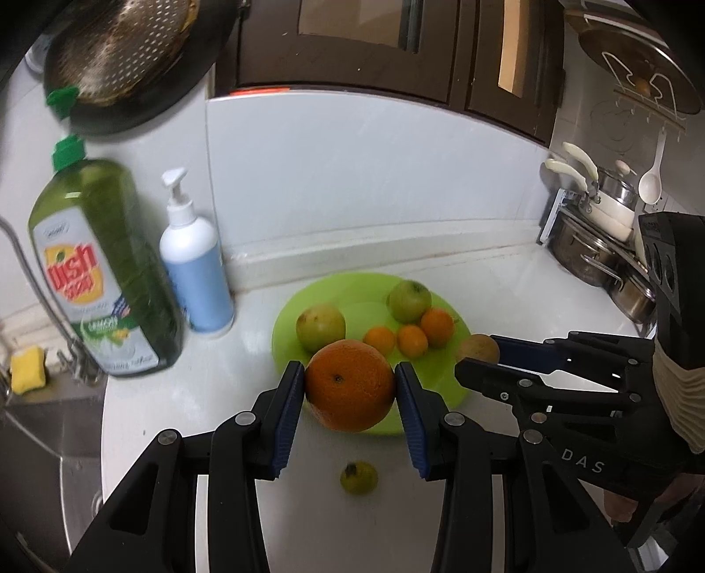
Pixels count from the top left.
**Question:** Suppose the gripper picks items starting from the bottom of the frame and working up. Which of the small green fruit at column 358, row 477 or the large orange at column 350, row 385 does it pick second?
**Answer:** the large orange

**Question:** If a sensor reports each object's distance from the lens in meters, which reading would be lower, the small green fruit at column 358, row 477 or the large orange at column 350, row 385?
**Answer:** the large orange

